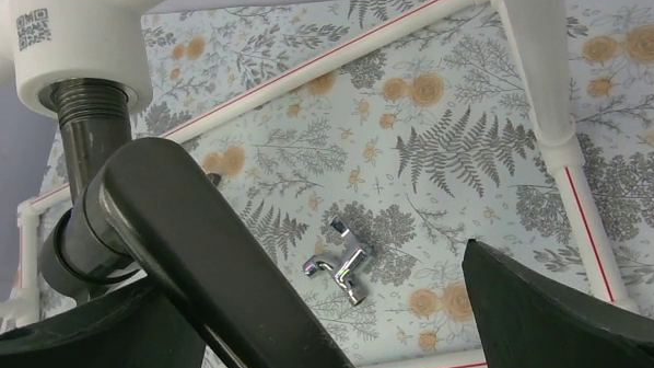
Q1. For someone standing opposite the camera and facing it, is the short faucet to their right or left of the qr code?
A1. left

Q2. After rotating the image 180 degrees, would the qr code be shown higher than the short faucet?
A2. no

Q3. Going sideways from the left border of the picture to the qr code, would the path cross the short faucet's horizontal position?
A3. no

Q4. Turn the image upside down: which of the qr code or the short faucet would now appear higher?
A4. the short faucet

